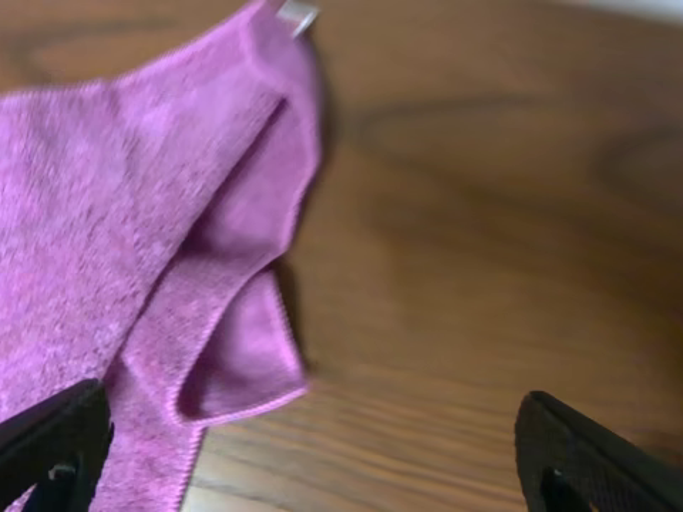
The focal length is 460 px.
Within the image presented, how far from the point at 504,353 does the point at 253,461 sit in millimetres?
132

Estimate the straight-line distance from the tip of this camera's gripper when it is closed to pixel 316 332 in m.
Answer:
0.134

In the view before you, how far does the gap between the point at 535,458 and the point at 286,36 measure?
0.221 meters

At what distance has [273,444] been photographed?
0.221m

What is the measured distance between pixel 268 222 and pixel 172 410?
0.099 m

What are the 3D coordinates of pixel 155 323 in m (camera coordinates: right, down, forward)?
(-0.082, 0.030, 0.198)

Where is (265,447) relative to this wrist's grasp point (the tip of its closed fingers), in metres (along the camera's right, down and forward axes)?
(-0.030, 0.058, 0.126)

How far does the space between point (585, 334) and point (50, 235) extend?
262 mm

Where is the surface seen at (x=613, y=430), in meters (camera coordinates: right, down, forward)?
(0.128, 0.082, 0.225)

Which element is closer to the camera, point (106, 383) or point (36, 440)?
point (36, 440)

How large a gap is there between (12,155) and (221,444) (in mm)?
177

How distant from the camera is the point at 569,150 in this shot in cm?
24.5

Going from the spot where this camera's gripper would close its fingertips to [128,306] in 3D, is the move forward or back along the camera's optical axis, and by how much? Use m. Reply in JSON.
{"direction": "forward", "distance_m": 0.102}

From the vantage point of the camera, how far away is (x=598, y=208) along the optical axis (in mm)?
240

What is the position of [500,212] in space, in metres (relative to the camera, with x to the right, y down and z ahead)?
(0.080, -0.022, 0.239)

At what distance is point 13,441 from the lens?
0.064m

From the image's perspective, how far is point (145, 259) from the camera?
0.666 feet

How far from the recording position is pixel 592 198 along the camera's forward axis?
241mm

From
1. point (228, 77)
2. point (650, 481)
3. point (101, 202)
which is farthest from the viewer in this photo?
point (228, 77)

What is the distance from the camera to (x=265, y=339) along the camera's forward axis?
0.716 feet

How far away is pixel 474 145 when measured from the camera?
0.245 metres

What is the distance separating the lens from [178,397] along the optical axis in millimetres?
194

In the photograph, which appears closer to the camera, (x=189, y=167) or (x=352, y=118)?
(x=189, y=167)

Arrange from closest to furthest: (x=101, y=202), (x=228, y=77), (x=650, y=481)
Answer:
1. (x=650, y=481)
2. (x=101, y=202)
3. (x=228, y=77)

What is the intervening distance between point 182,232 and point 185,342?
0.050 m

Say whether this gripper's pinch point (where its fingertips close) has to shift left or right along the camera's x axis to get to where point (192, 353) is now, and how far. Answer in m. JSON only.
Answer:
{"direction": "left", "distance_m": 0.057}
